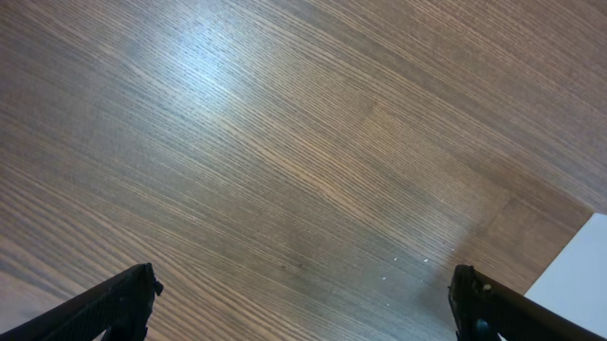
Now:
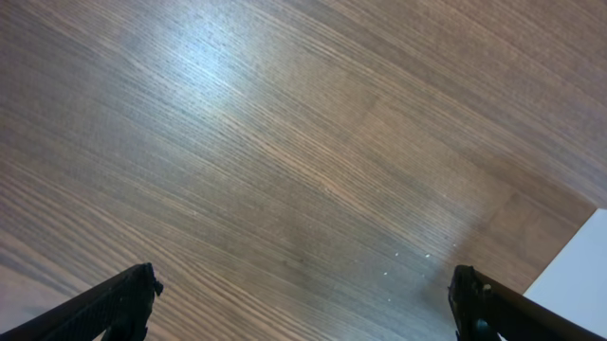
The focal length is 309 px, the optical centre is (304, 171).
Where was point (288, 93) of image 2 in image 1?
[287, 98]
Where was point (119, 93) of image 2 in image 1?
[118, 99]
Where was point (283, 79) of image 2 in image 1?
[281, 84]
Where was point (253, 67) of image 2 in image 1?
[252, 73]
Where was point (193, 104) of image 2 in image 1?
[192, 110]
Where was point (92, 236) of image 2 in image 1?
[91, 241]
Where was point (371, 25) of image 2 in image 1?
[368, 31]
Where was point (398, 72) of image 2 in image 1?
[396, 78]
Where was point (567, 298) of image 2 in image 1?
[565, 302]
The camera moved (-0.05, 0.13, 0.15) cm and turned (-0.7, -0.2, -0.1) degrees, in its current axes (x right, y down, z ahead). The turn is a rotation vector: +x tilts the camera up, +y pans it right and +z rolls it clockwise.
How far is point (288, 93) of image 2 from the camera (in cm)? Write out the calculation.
Match in image 1: (287, 98)
Lens distortion: small
With the camera's turn undone = (287, 98) rotated by (0.7, 0.2, 0.1) degrees = (288, 94)
Parallax in y = 94 - 93 = 1 px, too small to triangulate
Depth ≈ 27.5 cm
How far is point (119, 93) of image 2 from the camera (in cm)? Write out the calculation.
Match in image 1: (118, 99)
Lens distortion: small
With the camera's turn undone = (118, 99) rotated by (0.7, 0.2, 0.1) degrees = (119, 95)
Parallax in y = 95 - 93 = 2 px, too small to triangulate
Depth ≈ 26.8 cm
